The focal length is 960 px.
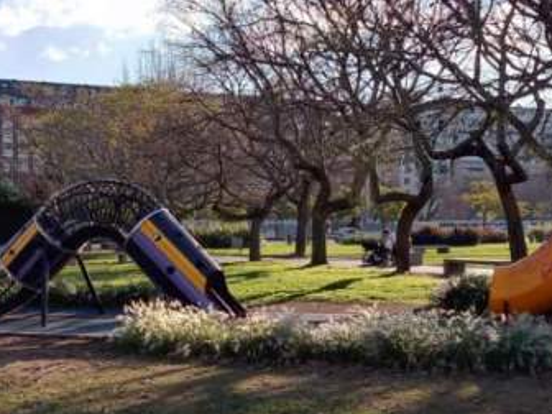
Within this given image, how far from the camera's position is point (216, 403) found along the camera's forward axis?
8312 millimetres

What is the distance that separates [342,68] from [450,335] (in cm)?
1207

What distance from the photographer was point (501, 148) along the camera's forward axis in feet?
72.2

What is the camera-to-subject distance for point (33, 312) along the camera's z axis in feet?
52.6

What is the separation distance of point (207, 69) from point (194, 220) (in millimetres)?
27502

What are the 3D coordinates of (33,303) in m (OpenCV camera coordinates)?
(-4.36, 1.73, 17.08)

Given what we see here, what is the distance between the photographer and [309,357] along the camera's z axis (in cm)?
1070

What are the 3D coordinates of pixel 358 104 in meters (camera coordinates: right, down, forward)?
(1.81, -2.25, 21.57)

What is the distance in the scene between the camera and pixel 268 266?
29.0m

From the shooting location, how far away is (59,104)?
44.0 m

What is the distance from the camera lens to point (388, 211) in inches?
2444

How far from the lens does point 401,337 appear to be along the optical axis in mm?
10430

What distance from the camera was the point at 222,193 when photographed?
34252 mm

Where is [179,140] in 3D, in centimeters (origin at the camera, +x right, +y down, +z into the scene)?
(-312, -214, 3124)

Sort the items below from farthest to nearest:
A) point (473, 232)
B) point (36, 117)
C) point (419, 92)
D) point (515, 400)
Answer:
point (473, 232)
point (36, 117)
point (419, 92)
point (515, 400)

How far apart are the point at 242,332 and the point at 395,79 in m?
11.5

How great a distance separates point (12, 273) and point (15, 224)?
30.1 meters

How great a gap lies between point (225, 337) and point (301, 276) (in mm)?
13265

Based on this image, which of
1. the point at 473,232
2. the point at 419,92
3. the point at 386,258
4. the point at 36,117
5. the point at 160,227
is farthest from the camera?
the point at 473,232

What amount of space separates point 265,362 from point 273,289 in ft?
31.1

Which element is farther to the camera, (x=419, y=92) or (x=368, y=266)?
(x=368, y=266)

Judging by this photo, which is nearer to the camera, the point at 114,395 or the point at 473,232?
the point at 114,395

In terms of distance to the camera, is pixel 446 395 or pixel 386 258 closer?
pixel 446 395
